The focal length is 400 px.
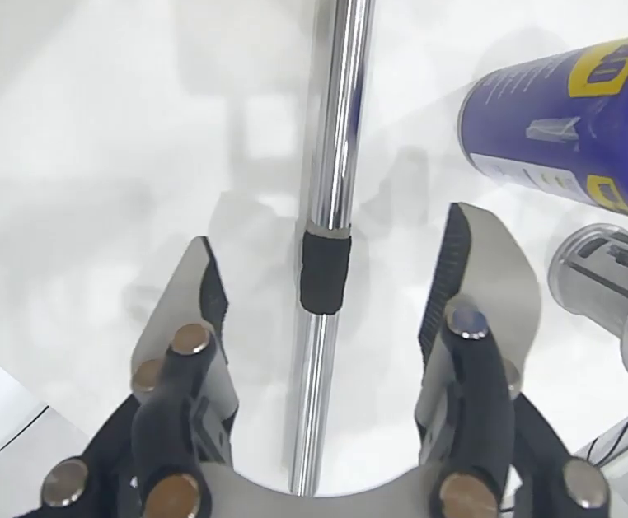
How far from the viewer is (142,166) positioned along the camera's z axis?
0.525 feet

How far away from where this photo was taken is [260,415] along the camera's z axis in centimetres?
20.1

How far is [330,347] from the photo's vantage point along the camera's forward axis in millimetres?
184

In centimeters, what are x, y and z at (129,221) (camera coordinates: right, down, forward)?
(-7.6, -1.4, 16.8)

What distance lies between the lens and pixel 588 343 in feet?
0.644

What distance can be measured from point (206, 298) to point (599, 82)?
11.3 centimetres

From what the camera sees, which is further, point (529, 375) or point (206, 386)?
point (529, 375)

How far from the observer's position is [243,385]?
0.641 feet

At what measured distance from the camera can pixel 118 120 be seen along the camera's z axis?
153mm

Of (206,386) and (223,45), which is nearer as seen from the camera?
(206,386)

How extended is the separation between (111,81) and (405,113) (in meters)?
0.116

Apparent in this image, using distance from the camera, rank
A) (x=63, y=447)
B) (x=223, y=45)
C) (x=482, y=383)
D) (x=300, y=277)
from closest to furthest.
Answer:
(x=482, y=383), (x=223, y=45), (x=300, y=277), (x=63, y=447)

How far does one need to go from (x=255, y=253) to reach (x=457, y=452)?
4.91 inches

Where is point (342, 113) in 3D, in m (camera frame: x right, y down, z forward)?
(0.010, -0.053, 0.144)

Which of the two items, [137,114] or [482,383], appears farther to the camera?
[137,114]

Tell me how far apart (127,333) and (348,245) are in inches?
4.14

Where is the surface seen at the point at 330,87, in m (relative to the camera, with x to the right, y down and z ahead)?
(0.005, -0.063, 0.143)

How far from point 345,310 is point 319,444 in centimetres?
6.6

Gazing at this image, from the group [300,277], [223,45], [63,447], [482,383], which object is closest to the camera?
[482,383]

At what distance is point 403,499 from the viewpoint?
2.42 inches

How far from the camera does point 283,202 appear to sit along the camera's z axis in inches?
6.59

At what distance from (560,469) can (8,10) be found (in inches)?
8.37

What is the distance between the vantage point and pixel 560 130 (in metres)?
0.098
